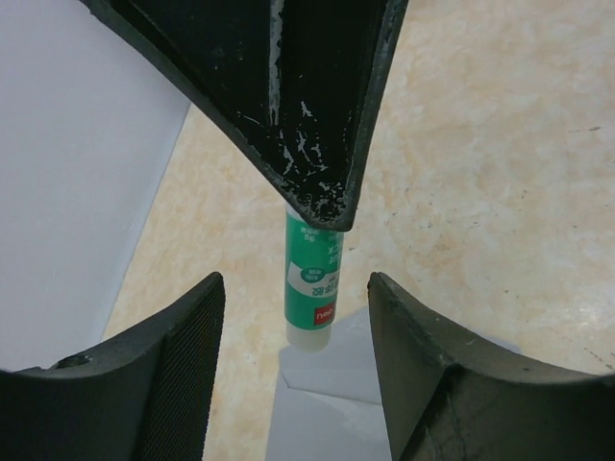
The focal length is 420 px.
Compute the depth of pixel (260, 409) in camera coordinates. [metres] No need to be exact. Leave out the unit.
0.40
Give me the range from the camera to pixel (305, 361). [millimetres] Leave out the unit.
400
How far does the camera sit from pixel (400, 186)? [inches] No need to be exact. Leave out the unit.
17
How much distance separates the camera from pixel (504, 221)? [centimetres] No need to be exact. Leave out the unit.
36
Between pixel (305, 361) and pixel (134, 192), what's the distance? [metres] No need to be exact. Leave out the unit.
0.47
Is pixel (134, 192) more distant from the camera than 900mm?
No
